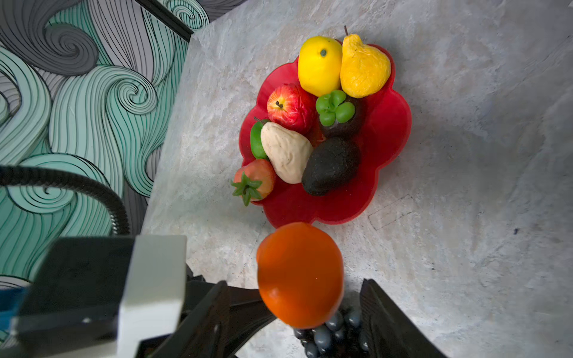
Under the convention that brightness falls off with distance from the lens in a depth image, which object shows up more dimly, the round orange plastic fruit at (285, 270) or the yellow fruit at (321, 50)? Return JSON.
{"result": "the yellow fruit"}
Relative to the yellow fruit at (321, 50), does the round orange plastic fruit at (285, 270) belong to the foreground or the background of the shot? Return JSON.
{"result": "the foreground"}
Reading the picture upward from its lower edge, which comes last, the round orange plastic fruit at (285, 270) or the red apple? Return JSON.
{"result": "the red apple"}
